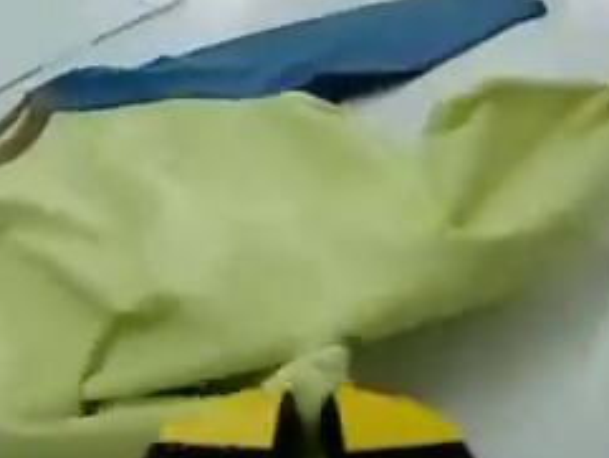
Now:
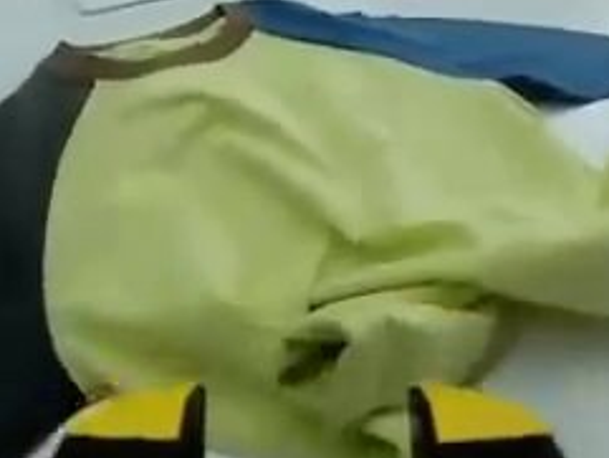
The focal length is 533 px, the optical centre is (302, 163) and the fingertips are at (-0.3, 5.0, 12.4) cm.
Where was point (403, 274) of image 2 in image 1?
[188, 332]
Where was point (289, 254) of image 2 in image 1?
[72, 341]
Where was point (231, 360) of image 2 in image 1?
out of view
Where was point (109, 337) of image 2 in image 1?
out of view
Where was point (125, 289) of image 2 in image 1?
out of view
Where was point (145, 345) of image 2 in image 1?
out of view
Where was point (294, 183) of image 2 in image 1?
[71, 268]
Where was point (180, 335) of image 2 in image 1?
out of view
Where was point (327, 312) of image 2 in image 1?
[104, 396]
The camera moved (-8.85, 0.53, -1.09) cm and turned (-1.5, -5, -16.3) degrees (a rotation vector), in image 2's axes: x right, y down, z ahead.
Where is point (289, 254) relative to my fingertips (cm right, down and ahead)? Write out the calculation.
Match in image 1: (72, 341)
Lens distortion: too large to triangulate
Depth ≈ 21.3 cm
Right of the camera = (x − centre x) × depth ÷ focal length = (289 − 302) × 21.3 ÷ 533 = -0.5 cm
Down from the camera = (y − centre y) × depth ÷ focal length = (254 − 163) × 21.3 ÷ 533 = 3.6 cm
From the fingertips = (right, down, depth) − fingertips = (-0.5, 3.6, 21.3) − (-0.3, 5.0, 12.4) = (-0.2, -1.4, 8.9) cm
Between the fingers? no
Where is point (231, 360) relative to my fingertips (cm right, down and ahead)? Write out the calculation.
Match in image 1: out of view, so can't triangulate
Depth ≈ 16.5 cm
Right of the camera ≈ -2.3 cm
Down from the camera ≈ 6.4 cm
From the fingertips = (right, down, depth) − fingertips = (-2.3, 6.4, 16.5) − (-0.3, 5.0, 12.4) = (-2.0, 1.4, 4.1) cm
Between the fingers? no
